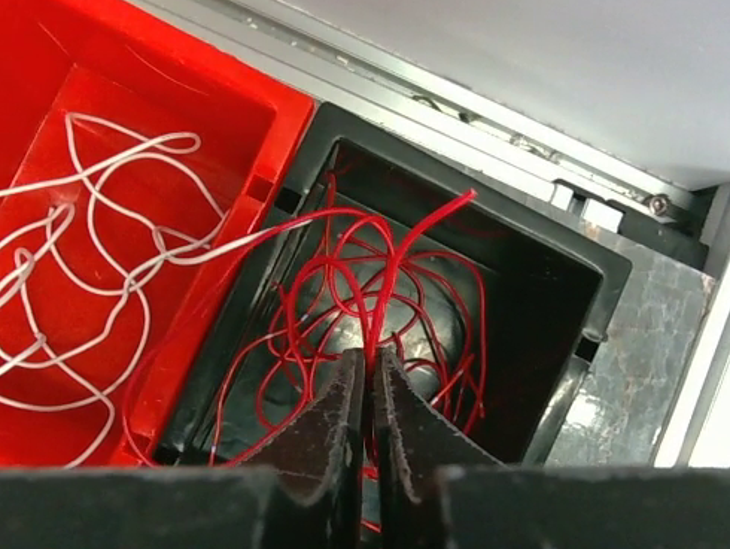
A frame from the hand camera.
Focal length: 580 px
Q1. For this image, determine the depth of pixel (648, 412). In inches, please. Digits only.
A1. 10.9

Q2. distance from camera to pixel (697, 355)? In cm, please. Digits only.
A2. 28.2

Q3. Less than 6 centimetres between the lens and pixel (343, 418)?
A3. No

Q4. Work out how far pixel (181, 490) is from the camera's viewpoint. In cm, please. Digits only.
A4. 3.3

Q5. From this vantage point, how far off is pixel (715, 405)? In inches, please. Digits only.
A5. 11.1

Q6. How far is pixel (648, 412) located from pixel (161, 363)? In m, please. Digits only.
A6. 0.227

